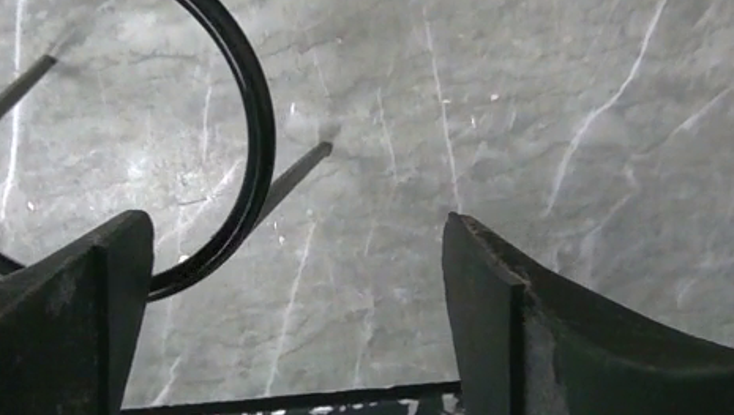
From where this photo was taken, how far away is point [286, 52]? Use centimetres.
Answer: 25.2 cm
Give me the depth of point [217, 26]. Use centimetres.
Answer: 12.6 cm
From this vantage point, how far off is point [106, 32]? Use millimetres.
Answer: 248 mm
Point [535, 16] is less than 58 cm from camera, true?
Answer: Yes
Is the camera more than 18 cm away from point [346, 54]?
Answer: Yes
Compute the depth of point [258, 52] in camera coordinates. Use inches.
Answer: 9.9 in
